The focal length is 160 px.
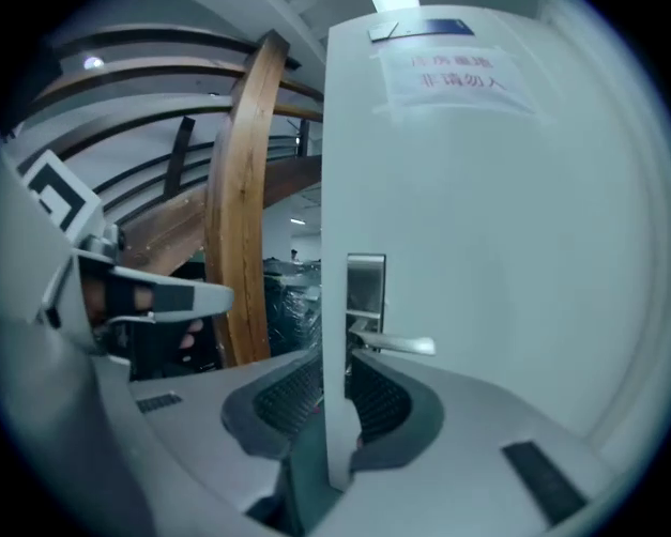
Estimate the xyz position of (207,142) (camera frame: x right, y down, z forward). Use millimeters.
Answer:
(-1397, -1369, 1216)

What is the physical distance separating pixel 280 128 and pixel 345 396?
140.55 inches

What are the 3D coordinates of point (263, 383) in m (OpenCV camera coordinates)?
(-0.033, 0.053, 0.061)

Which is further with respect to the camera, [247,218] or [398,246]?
[247,218]

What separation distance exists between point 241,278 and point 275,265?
651 mm

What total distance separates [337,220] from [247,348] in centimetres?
50.1

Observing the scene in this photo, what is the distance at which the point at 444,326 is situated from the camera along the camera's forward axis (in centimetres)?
22.1

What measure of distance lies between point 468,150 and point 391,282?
0.837 feet

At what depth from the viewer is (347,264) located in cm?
28.3

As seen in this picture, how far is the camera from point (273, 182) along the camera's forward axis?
28.33 inches

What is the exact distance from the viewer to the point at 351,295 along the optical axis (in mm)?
284

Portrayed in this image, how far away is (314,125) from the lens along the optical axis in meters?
2.83

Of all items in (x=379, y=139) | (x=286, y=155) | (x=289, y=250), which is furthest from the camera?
(x=289, y=250)

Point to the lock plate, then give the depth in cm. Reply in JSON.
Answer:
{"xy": [365, 281], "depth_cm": 27.0}

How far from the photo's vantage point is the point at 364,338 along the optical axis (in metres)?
0.22

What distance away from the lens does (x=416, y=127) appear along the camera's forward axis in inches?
8.18

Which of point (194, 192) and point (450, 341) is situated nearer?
point (450, 341)

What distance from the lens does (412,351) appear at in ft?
0.61

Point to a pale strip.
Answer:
(337, 422)
